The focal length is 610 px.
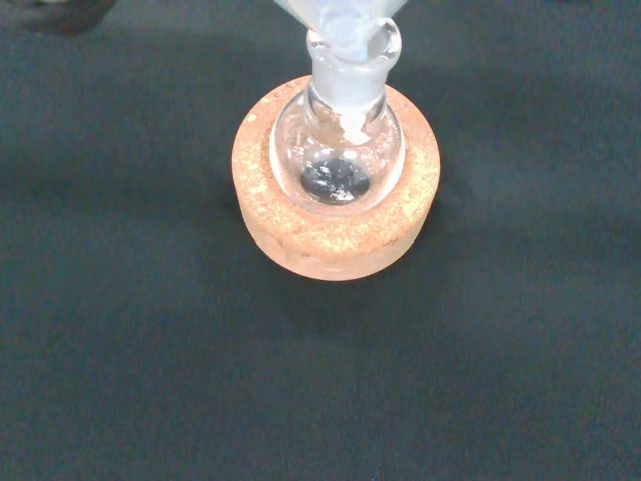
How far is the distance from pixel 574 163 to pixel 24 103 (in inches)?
9.30

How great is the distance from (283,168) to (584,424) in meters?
0.141

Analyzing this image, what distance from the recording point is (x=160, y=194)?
250 millimetres

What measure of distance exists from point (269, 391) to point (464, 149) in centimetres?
13.0

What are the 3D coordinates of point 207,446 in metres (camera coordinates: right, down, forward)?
(-0.040, 0.071, 0.214)

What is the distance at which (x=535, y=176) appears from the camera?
0.850ft

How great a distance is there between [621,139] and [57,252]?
239 mm

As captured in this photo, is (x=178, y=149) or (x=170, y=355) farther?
(x=178, y=149)

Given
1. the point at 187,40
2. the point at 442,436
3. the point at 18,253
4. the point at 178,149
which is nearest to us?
the point at 442,436

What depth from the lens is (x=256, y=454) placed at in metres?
0.213

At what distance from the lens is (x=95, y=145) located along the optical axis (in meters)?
0.258

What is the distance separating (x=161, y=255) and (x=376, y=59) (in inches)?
4.59

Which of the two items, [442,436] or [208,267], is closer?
[442,436]

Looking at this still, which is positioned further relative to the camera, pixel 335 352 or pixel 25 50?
pixel 25 50

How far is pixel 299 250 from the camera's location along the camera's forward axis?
21.7cm

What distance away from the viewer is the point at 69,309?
231mm

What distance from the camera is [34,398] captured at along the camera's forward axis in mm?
218

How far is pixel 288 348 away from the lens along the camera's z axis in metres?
0.228

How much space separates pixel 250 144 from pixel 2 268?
10.7 cm

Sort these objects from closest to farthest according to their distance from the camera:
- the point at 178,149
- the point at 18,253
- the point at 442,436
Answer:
the point at 442,436, the point at 18,253, the point at 178,149

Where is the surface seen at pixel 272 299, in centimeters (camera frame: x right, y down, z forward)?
(-1.9, 2.2, 23.5)

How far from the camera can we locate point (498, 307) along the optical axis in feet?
0.775

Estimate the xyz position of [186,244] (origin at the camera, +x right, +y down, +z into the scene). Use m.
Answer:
(-0.054, 0.001, 0.242)
